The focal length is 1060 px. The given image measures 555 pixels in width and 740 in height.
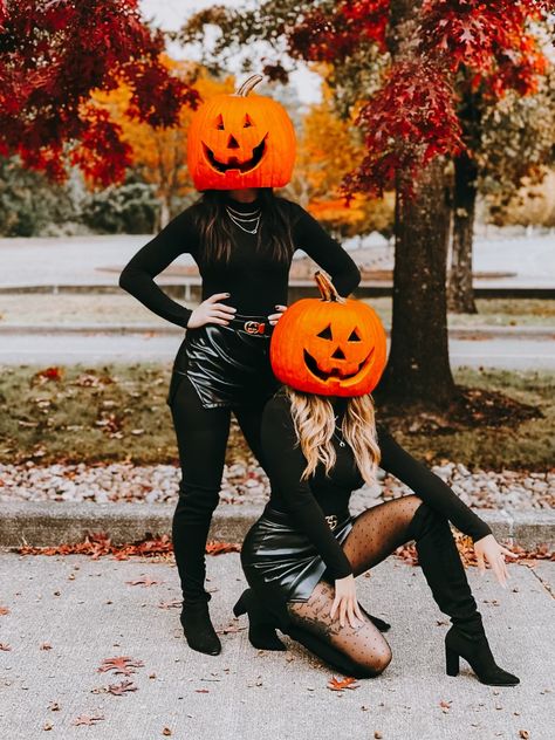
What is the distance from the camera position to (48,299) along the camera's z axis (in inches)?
787

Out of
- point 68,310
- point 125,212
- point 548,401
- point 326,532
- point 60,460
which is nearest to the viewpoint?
point 326,532

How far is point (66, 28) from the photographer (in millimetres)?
5949

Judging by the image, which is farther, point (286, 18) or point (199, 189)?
point (286, 18)

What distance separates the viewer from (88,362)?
1188 cm

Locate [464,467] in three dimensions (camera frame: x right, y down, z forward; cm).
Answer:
(123, 64, 698)

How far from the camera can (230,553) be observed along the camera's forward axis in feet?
17.4

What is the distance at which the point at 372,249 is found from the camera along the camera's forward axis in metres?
37.8

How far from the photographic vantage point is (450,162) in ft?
56.1

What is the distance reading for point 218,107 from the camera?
3.97 metres

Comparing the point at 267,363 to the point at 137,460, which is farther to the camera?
the point at 137,460

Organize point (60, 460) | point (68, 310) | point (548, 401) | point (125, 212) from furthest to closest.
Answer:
point (125, 212) → point (68, 310) → point (548, 401) → point (60, 460)

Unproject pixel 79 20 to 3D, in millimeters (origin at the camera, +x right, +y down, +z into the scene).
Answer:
(-1061, -1869, 5656)

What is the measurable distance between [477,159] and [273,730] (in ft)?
45.4

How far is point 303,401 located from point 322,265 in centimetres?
70

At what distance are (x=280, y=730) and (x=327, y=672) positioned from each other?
50 cm

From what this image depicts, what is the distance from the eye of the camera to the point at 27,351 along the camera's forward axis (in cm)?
1309

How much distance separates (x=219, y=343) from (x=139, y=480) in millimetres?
2845

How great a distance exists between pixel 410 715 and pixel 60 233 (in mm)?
28082

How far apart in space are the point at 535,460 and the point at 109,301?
534 inches

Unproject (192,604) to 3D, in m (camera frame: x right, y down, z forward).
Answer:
(-0.33, 0.91, 4.09)

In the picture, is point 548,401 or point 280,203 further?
point 548,401

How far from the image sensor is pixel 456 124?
18.7 ft
